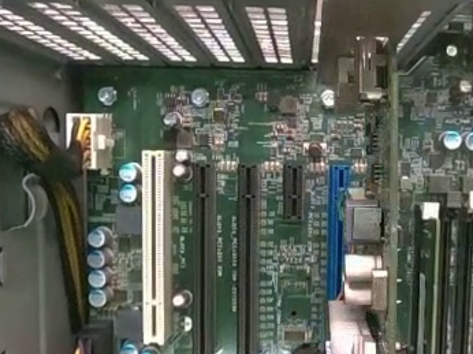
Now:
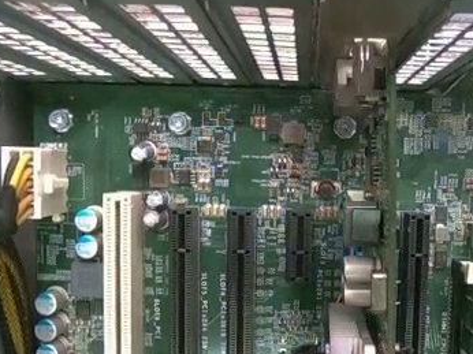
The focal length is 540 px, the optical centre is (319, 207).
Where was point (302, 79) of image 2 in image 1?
[295, 62]
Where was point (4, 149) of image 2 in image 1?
[69, 115]
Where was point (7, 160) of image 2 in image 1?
[71, 123]
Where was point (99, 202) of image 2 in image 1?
[137, 159]
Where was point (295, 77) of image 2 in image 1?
[290, 59]
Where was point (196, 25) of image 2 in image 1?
[221, 19]
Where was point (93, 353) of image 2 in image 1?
[132, 279]
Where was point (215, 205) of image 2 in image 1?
[228, 162]
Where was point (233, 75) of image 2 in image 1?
[242, 59]
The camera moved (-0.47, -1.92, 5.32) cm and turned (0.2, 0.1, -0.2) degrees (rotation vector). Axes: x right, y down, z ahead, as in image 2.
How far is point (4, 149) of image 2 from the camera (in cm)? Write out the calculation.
Same point in image 1: (69, 115)
Lens distortion: small
Without the rotation = (69, 115) rotated by (-0.2, -0.1, 0.2) degrees = (68, 116)
Parallax in x = 68 − 4 = 64 px
Pixels from centre = 68 − 319 = -251 px
Depth = (focal length × move right − pixels from centre × move ahead) / parallax = (540 × (-0.47) − (-251) × 5.32) / 64 = (-253.8 − (-1335.32)) / 64 = 1081.52 / 64 = 16.9 cm
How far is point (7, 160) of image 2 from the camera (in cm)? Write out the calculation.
Same point in image 1: (71, 123)
Lens distortion: small
Without the rotation = (71, 123) rotated by (-0.2, -0.1, 0.2) degrees = (70, 124)
Parallax in x = 70 − 7 = 63 px
Pixels from centre = 70 − 319 = -249 px
Depth = (focal length × move right − pixels from centre × move ahead) / parallax = (540 × (-0.47) − (-249) × 5.32) / 63 = (-253.8 − (-1324.68)) / 63 = 1070.88 / 63 = 17.0 cm
